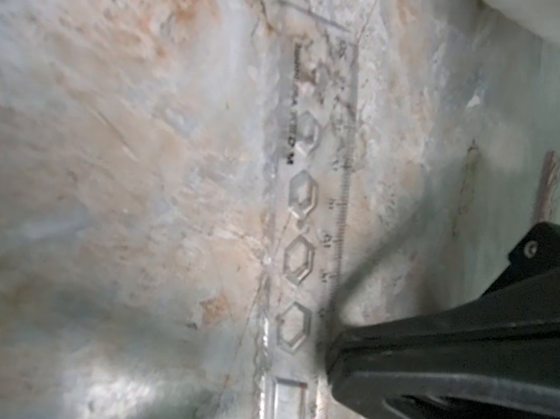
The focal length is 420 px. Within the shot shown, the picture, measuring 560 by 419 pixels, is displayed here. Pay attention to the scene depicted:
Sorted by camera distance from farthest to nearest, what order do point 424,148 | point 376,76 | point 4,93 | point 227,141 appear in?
point 424,148 → point 376,76 → point 227,141 → point 4,93

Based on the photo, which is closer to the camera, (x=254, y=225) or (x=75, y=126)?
(x=75, y=126)

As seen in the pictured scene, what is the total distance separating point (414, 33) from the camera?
14.6 cm

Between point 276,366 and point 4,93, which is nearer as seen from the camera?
point 4,93

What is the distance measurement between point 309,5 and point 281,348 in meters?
0.084

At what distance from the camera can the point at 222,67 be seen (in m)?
0.094

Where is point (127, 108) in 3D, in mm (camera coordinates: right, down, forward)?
(-29, -17, 79)

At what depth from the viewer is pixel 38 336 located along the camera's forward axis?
0.071 m

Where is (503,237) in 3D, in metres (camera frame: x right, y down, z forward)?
(0.116, 0.015, 0.230)

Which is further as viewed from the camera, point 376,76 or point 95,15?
point 376,76

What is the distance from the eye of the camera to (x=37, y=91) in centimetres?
6.8

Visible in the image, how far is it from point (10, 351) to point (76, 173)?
0.031m

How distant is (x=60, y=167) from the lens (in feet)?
0.235

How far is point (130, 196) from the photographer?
0.081m

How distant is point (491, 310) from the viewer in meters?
0.131

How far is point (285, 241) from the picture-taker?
113mm

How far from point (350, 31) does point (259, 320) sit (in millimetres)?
78

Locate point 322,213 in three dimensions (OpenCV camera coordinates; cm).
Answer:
(1.2, 0.2, 12.3)

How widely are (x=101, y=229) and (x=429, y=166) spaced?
125mm

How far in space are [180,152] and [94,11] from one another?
0.027m

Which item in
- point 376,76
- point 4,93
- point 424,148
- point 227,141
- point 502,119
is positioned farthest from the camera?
point 502,119

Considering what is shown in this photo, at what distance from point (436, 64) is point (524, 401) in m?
0.106

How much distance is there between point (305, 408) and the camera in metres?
0.127
